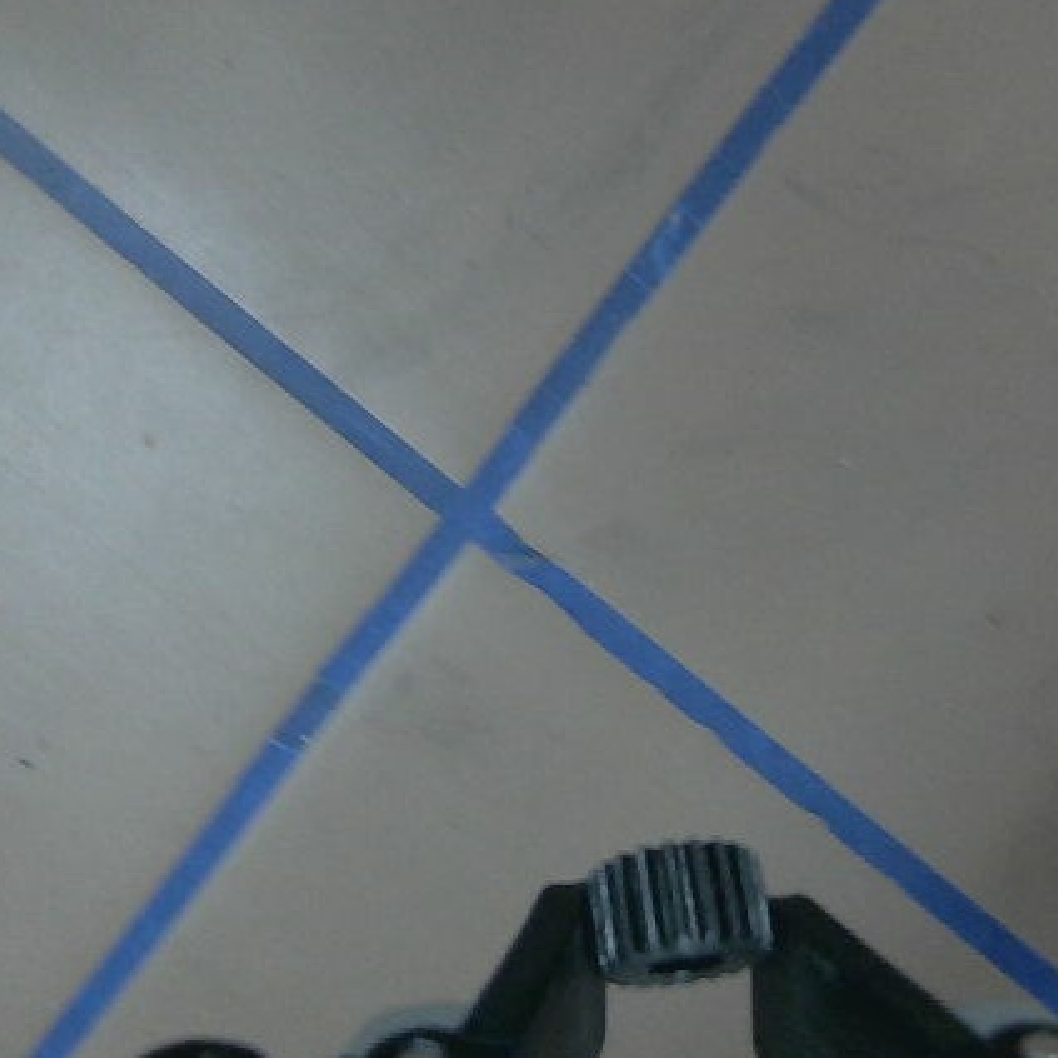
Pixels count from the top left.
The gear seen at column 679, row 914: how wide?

Roughly 2.2 centimetres.

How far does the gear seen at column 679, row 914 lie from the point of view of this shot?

It's about 13.6 centimetres away.

